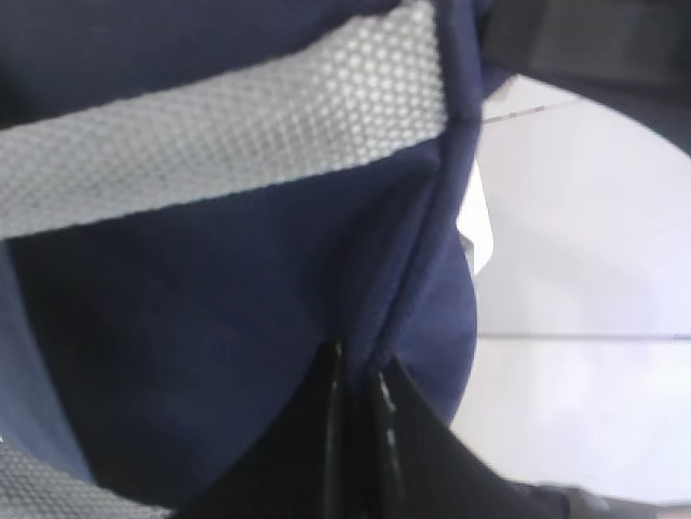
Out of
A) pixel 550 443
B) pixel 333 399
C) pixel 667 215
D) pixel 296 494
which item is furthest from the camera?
pixel 550 443

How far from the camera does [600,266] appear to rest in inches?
30.08

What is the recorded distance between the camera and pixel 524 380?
0.892 metres

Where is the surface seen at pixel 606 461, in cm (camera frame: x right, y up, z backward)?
(42.0, -35.3, -86.3)

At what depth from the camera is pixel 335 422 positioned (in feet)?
0.280

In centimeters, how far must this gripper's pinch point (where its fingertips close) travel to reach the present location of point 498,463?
97.4

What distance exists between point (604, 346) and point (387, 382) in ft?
2.659

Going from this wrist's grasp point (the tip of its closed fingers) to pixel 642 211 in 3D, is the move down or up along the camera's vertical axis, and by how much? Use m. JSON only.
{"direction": "up", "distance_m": 0.072}

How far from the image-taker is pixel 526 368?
88.2 centimetres

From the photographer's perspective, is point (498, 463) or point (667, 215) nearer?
point (667, 215)

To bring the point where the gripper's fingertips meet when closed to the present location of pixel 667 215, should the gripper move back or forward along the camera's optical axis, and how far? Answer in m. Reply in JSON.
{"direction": "forward", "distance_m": 0.577}

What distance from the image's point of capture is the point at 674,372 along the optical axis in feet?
2.493

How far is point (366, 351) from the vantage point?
0.109 metres

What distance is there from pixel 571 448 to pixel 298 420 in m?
0.944

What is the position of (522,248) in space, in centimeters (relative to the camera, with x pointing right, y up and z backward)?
(26.9, -1.0, -81.0)

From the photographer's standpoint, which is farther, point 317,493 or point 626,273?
point 626,273

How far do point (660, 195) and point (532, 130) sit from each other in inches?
7.12

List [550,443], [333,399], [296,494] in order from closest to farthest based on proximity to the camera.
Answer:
[296,494]
[333,399]
[550,443]

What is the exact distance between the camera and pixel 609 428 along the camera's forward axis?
2.758 feet

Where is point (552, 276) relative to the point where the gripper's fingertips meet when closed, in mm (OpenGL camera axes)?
(310, -20, -684)

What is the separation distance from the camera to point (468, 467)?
0.235 feet

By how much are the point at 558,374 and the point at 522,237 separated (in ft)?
0.779

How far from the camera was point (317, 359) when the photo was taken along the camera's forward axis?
10.7 cm

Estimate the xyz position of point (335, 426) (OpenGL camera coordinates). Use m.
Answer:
(-0.002, -0.029, -0.085)

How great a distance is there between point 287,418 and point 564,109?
725mm

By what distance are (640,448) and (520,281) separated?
313 mm

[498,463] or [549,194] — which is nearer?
[549,194]
